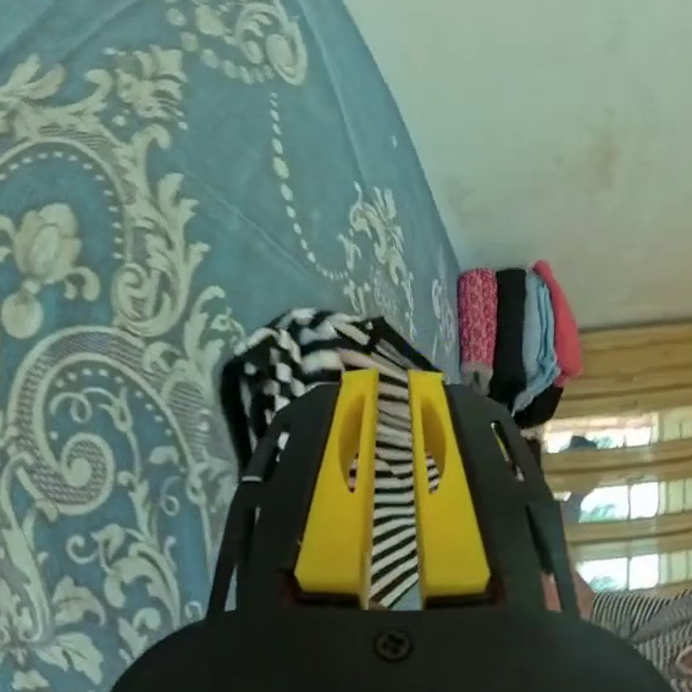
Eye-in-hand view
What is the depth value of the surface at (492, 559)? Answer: 5.7 cm.
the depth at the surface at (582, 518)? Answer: 119.2 cm.
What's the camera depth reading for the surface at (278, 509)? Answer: 7.3 cm.
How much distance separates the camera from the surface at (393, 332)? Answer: 39.5 cm.
